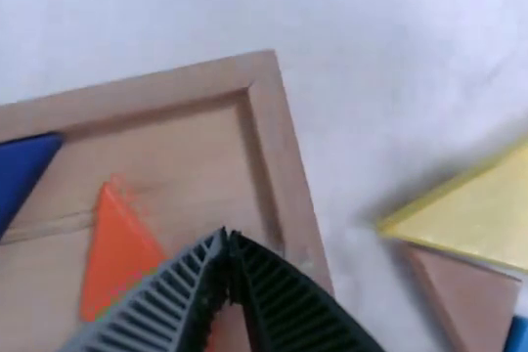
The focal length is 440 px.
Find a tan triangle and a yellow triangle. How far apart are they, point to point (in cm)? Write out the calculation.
Tan triangle: at (466, 306), depth: about 12.8 cm
Yellow triangle: at (501, 209), depth: about 12.6 cm
Gap in the image plane: about 2.9 cm
Depth gap = 12.8 - 12.6 = 0.2 cm
Total distance = sqrt(gap in the image plane^2 + depth gap^2) = sqrt(2.9^2 + 0.2^2) = 2.9 cm
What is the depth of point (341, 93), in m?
0.124
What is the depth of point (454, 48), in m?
0.125
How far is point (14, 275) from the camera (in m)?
0.124
